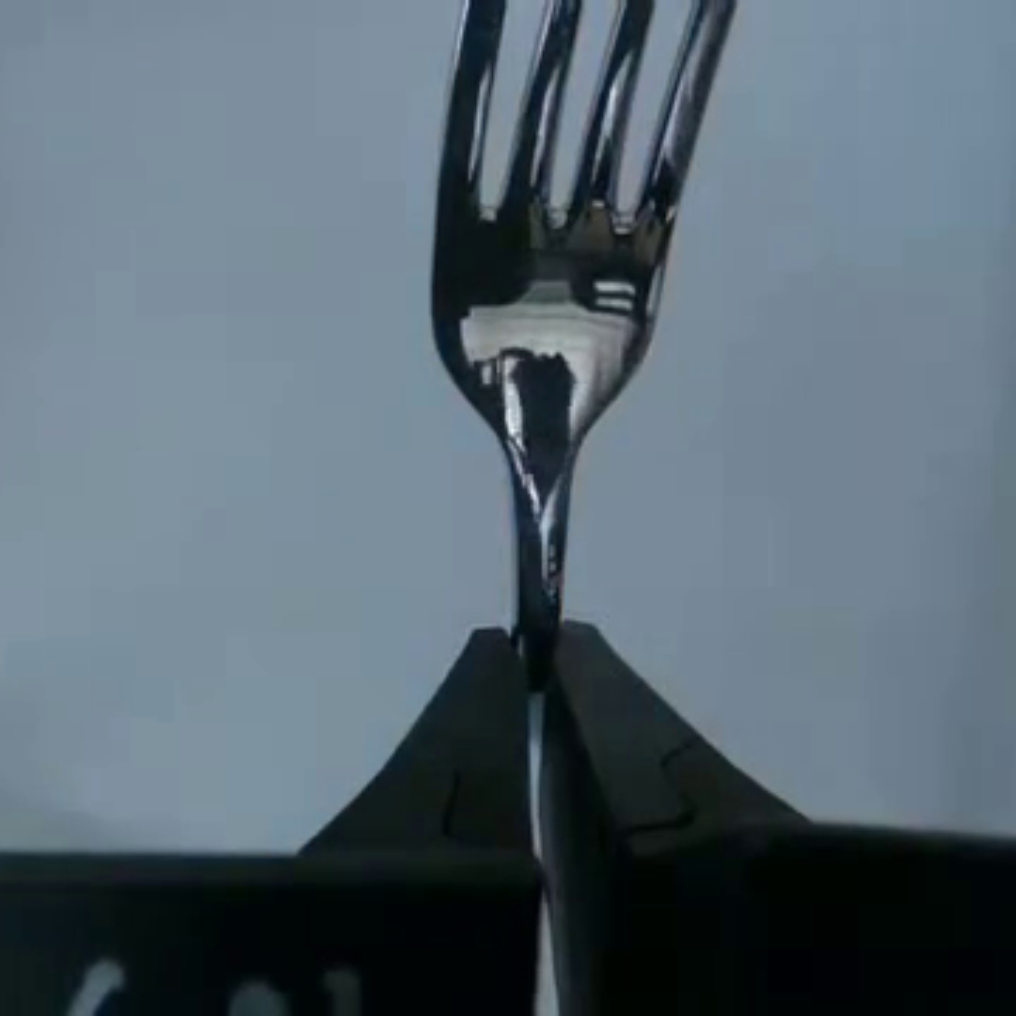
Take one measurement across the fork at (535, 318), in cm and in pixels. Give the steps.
Real size ~ 2.5 cm
Endpoints: (433, 293), (646, 347)
Apparent size = sqrt((646 - 433)**2 + (347 - 293)**2) = 220 px
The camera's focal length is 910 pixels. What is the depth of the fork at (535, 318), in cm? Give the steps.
Distance from the camera = focal length * real size / apparent size = 910 * 2.5 / 220 = 10.3 cm
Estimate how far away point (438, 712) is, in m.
0.08
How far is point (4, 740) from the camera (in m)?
0.36
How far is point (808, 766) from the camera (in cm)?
21.3
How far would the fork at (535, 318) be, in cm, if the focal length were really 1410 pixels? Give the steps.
Distance from the camera = focal length * real size / apparent size = 1410 * 2.5 / 220 = 16.0 cm
